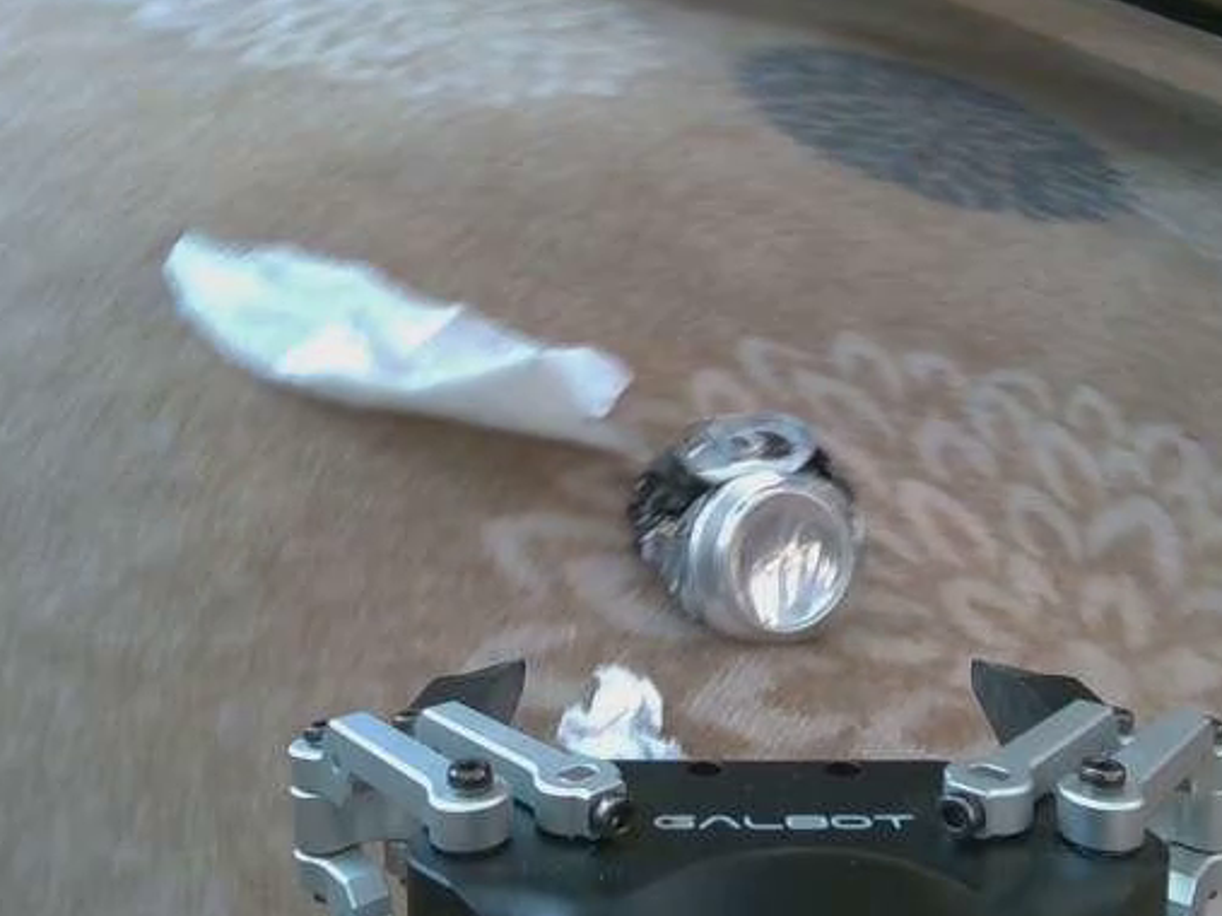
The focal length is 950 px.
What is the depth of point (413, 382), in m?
0.34
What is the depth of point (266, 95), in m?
0.59
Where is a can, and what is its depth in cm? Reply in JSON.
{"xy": [753, 541], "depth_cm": 31.4}
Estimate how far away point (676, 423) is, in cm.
41.9
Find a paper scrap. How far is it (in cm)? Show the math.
Pixel: (391, 343)
Edge pixels: (170, 287), (619, 399)
Apparent size = √((619 − 170)² + (399 − 287)²) = 463 px
True size ≈ 18.8 cm
Depth = focal length × true size ÷ apparent size = 950 × 18.8 ÷ 463 = 38.6 cm
